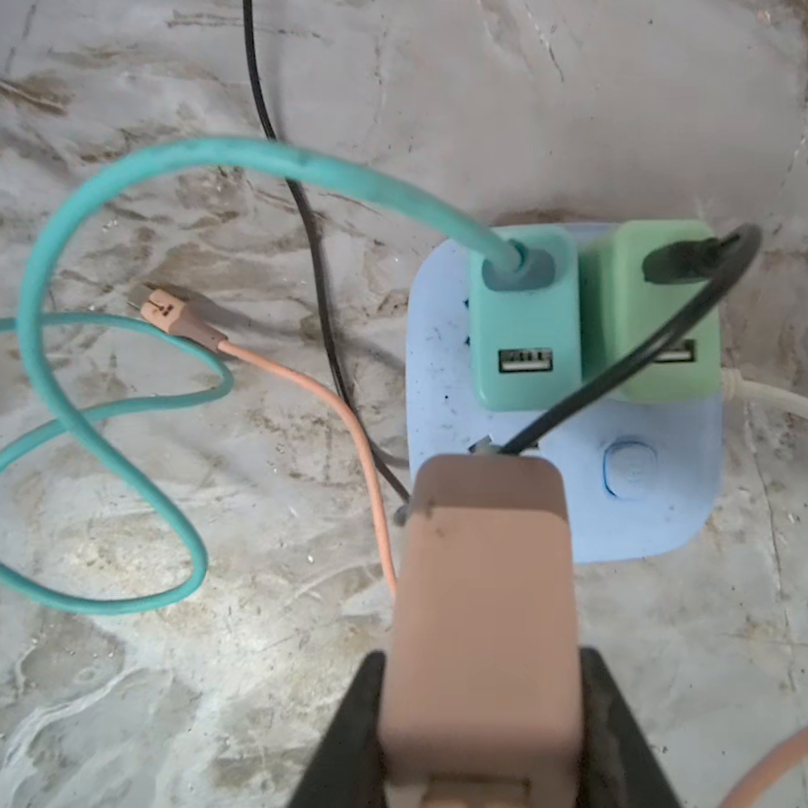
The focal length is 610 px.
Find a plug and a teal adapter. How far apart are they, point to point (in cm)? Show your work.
Plug: at (650, 262), depth: about 13.8 cm
Teal adapter: at (523, 307), depth: about 13.9 cm
Difference in the image plane: about 3.0 cm
Depth difference = 13.9 - 13.8 = 0.1 cm
Straight-line distance = sqrt(difference in the image plane^2 + depth difference^2) = sqrt(3.0^2 + 0.1^2) = 3.0 cm
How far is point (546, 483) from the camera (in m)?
0.101
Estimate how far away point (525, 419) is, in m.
0.184
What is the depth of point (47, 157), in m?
0.214
